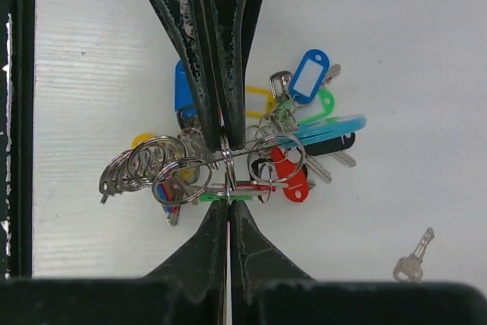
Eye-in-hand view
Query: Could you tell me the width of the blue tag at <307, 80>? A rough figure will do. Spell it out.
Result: two centimetres
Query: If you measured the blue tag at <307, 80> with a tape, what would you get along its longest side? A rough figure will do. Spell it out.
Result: four centimetres
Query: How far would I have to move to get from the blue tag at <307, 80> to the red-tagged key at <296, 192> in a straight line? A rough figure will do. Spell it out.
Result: nine centimetres
